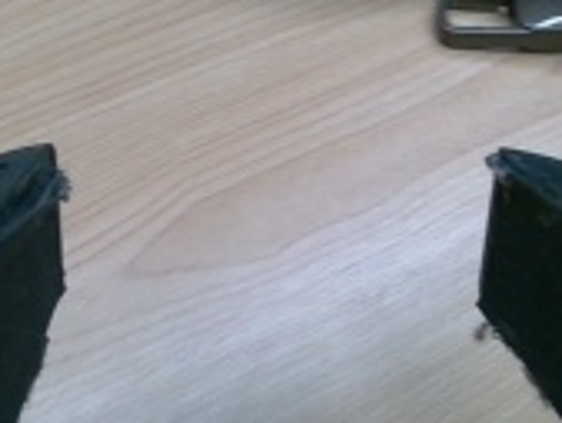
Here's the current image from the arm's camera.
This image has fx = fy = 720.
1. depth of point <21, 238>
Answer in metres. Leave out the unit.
0.079
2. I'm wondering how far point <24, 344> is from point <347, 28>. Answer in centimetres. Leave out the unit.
15.6
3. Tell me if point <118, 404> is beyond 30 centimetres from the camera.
No.
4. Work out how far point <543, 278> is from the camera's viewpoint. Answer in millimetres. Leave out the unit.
90
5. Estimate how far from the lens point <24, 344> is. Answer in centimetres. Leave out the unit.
8.3
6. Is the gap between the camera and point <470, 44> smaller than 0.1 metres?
No.
